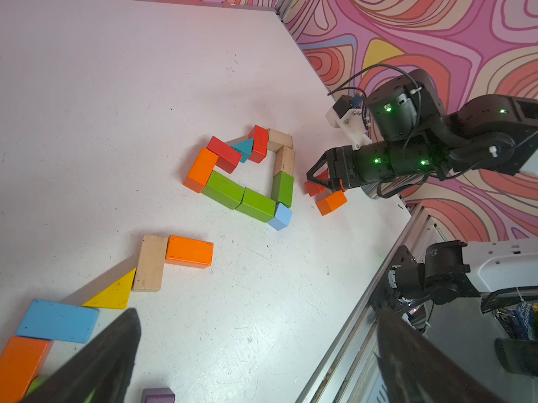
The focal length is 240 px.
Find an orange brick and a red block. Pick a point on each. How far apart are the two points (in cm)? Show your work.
Orange brick: at (205, 163), depth ≈ 37.4 cm
Red block: at (228, 156), depth ≈ 40.2 cm
Difference across the image ≈ 3.7 cm
Depth difference = 40.2 - 37.4 = 2.8 cm
Straight-line distance = √(difference across the image² + depth difference²) = √(3.7² + 2.8²) = 4.6 cm
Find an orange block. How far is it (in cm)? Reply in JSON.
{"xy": [25, 352], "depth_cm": 21.0}
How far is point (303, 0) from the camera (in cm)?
74.9
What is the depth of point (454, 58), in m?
0.547
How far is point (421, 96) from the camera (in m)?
0.293
